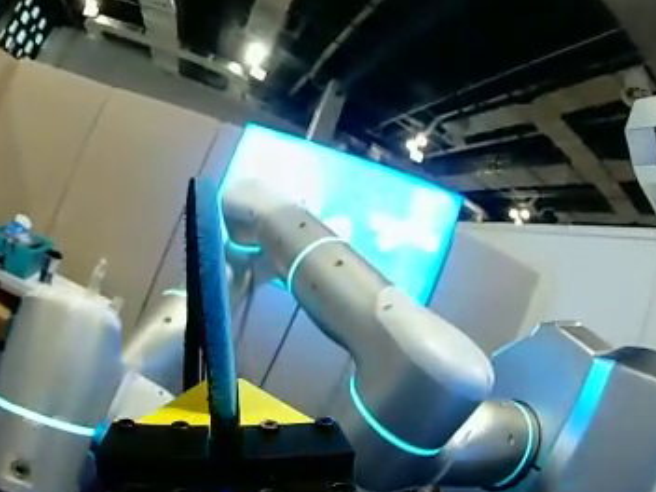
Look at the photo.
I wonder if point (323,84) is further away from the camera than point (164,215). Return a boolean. true
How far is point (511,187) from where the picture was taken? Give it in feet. Estimated at 23.6ft.
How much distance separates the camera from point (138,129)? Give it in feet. It's about 6.9ft away.
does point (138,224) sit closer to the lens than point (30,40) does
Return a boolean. true
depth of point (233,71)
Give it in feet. That's 22.1ft.
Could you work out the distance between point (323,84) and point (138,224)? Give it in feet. About 17.5ft.
